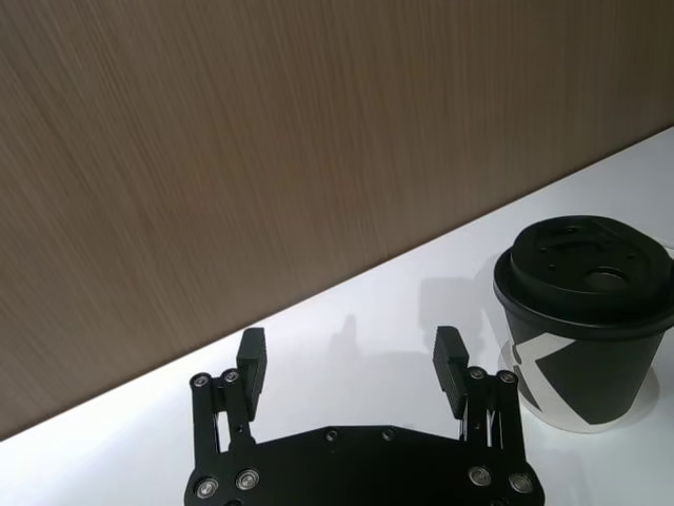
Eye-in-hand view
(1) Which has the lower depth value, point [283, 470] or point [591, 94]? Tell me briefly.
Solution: Point [283, 470] is the nearer one.
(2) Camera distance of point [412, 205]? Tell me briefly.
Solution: 45 centimeters from the camera.
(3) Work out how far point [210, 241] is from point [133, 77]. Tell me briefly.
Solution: Around 14 centimeters, point to point.
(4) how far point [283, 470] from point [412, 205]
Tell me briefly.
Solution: Close to 36 centimeters.
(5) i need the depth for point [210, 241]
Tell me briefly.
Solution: The camera is 36 centimeters from point [210, 241].
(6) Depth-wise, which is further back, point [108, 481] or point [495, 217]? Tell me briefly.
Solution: That would be point [495, 217].
